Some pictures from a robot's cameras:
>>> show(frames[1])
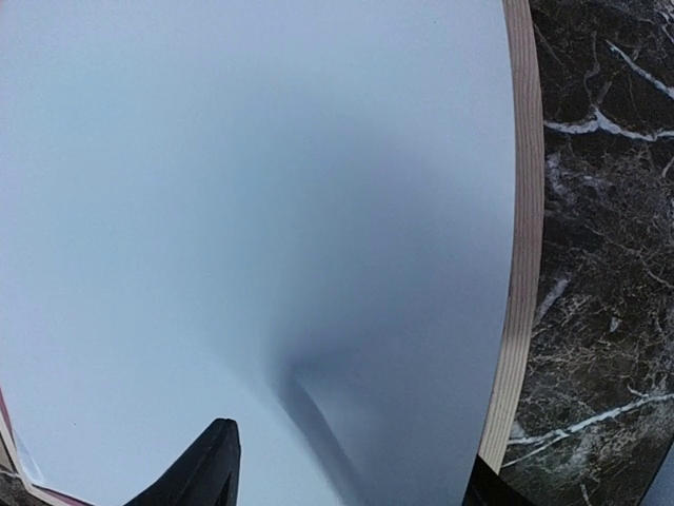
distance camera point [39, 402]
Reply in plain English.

From the lens, point [39, 402] is about 6.3 in away.

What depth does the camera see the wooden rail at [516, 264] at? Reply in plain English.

The wooden rail at [516, 264] appears at a camera distance of 5.0 in.

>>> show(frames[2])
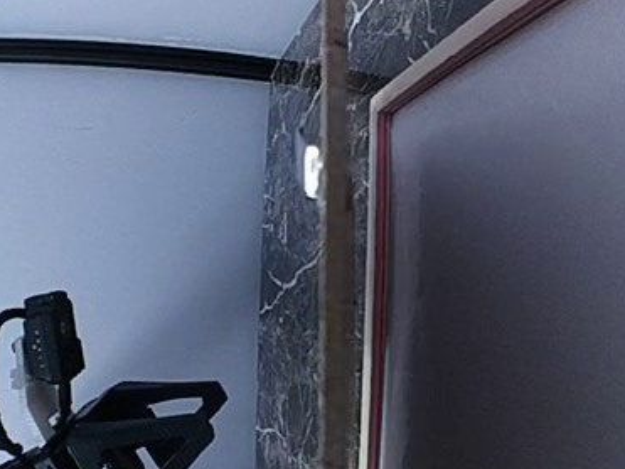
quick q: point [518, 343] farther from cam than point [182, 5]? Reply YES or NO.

NO

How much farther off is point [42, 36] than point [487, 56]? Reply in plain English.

Along the depth axis, point [42, 36] lies beyond point [487, 56] by 19.4 in.

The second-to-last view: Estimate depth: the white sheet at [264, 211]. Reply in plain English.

Seen from the camera, the white sheet at [264, 211] lies at a depth of 5.0 in.

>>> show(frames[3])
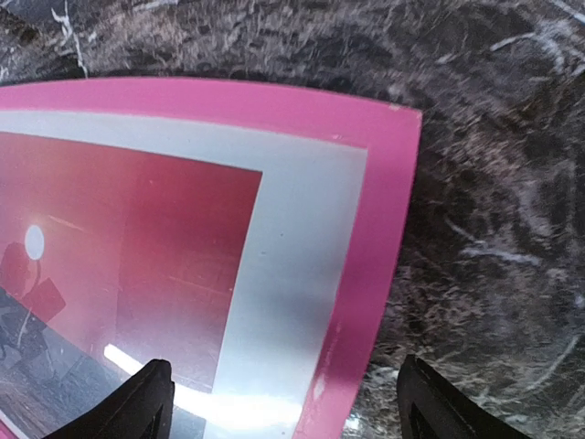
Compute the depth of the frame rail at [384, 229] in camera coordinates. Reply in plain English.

The frame rail at [384, 229] has a depth from the camera of 4.7 in.

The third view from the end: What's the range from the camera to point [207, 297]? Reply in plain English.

In camera coordinates, point [207, 297] has a depth of 5.2 in.

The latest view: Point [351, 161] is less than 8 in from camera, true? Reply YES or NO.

YES

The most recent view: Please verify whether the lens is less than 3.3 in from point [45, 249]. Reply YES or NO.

NO

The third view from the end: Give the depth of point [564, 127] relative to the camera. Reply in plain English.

The distance from the camera to point [564, 127] is 5.3 in.

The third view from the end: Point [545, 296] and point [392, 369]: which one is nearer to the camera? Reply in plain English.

Of point [392, 369] and point [545, 296], the one nearer the lens is point [392, 369].

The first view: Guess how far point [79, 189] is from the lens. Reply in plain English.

Point [79, 189] appears at a camera distance of 5.4 in.

